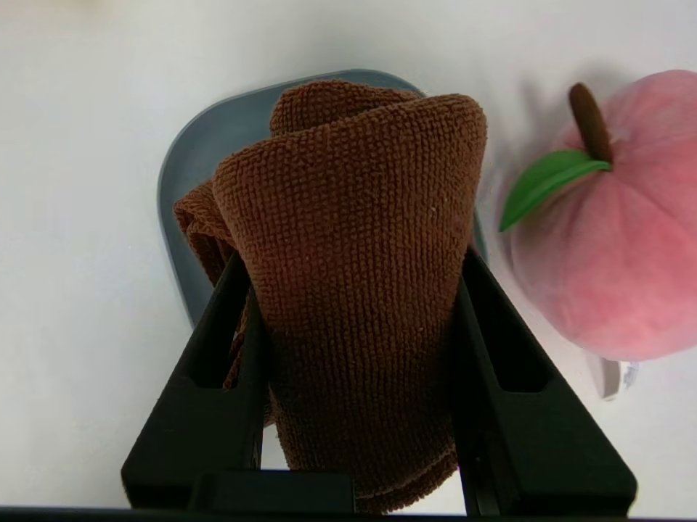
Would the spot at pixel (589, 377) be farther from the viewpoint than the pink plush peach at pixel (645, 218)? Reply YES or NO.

YES

